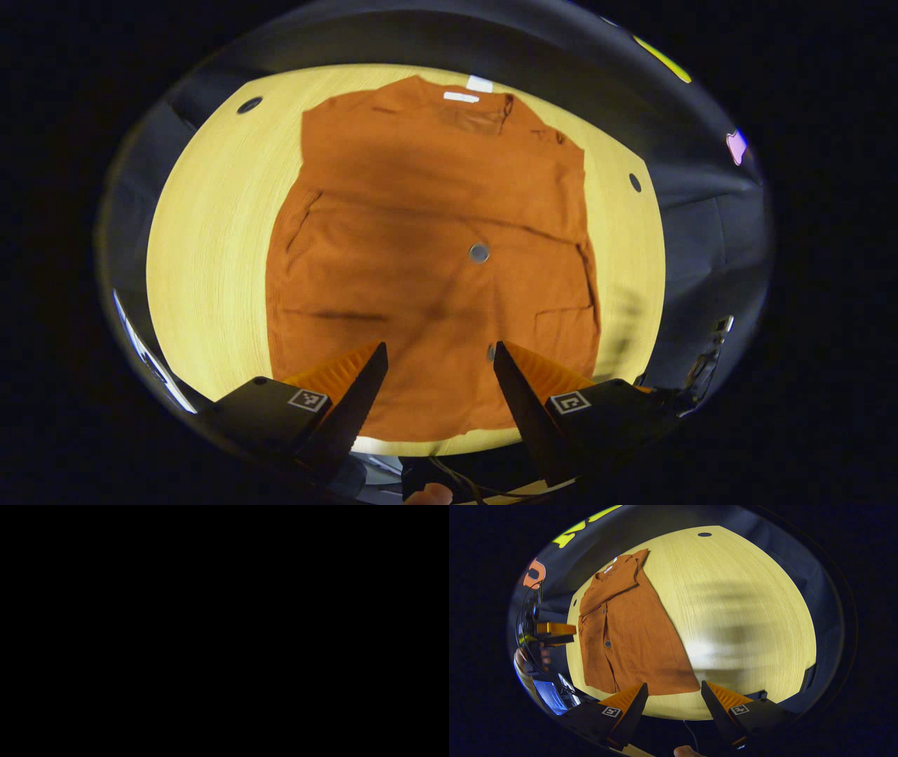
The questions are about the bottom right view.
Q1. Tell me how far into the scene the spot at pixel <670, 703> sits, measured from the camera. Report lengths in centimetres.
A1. 22.2 centimetres.

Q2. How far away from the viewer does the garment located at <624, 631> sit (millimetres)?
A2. 283 millimetres.

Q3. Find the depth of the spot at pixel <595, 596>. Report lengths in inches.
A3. 14.7 inches.

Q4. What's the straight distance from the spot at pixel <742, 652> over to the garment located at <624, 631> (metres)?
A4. 0.286 metres.

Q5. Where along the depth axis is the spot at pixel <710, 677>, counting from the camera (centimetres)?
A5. 20.0 centimetres.

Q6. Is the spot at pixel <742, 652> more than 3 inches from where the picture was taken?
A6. Yes.

